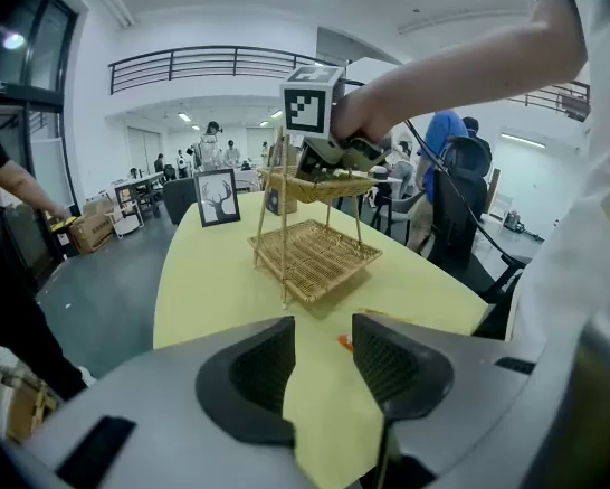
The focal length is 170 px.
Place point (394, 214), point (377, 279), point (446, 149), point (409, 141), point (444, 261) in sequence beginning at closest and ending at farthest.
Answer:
point (377, 279), point (446, 149), point (444, 261), point (394, 214), point (409, 141)

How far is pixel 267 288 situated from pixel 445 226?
90.6 centimetres

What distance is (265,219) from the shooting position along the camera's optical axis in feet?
2.205

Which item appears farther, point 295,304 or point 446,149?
point 446,149

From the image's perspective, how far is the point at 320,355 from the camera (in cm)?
23.2

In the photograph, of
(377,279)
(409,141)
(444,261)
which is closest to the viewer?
(377,279)

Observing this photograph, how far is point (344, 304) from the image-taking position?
1.027ft

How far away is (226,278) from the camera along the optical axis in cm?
37.5

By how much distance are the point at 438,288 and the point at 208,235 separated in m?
0.708

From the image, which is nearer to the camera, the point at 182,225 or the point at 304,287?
the point at 304,287

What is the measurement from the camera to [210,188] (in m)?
0.588

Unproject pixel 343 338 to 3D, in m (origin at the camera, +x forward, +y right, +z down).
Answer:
(0.246, 0.059, 0.150)

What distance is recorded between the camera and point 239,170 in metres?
2.767

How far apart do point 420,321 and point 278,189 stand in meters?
0.373

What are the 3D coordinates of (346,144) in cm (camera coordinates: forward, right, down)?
(19.7, 5.4, -13.1)

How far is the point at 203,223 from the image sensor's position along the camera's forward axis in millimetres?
605

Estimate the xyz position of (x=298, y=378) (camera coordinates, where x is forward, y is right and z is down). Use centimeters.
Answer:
(20.1, -1.2, 18.5)

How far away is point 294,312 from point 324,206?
2.076 ft

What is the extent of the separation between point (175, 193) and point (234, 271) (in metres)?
1.369

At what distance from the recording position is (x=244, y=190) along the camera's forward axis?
2997mm

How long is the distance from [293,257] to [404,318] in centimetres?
27.9

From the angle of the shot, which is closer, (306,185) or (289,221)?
(306,185)

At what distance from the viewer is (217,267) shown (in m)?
0.406
